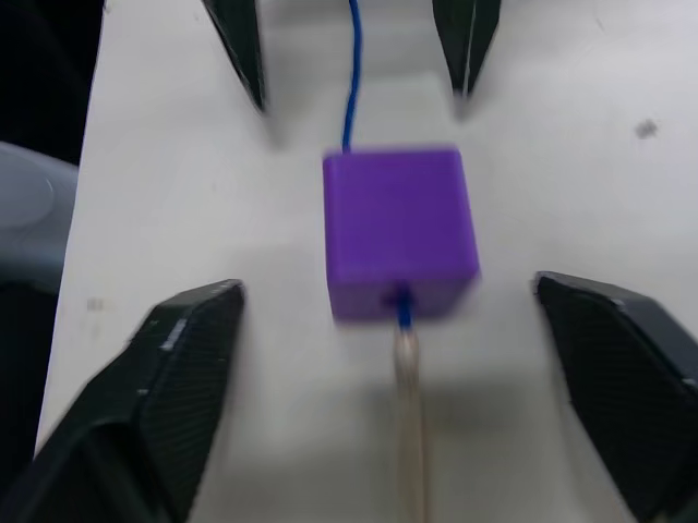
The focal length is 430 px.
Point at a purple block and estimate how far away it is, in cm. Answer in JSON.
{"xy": [398, 222], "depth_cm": 8.4}
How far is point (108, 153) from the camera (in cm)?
12.6
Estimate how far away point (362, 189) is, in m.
0.09
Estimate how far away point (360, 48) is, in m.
0.14
